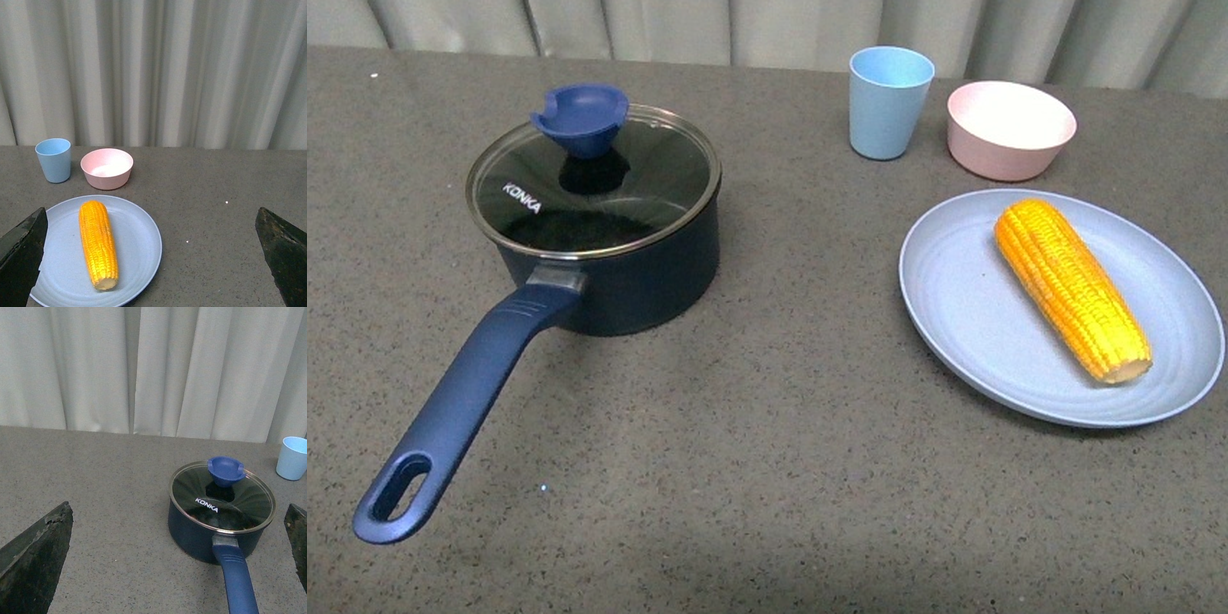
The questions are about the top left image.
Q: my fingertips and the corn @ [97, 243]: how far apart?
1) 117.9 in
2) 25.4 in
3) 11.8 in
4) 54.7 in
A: 3
